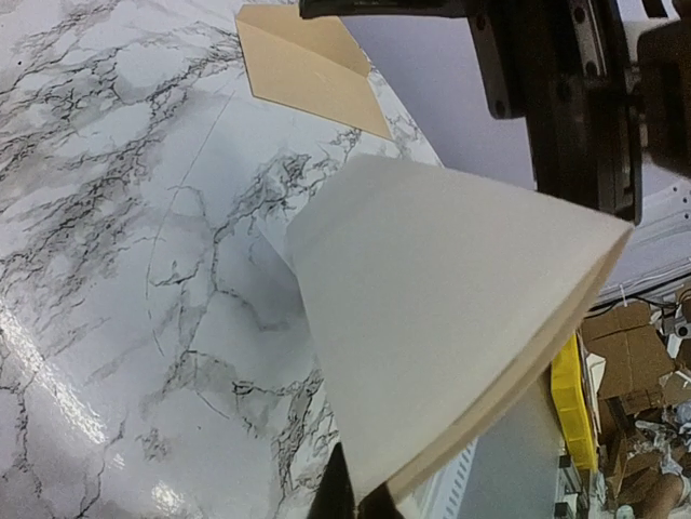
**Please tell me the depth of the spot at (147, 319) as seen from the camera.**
About 0.164 meters

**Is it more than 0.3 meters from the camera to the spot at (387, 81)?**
Yes

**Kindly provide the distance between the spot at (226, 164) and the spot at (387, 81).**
About 0.423 meters

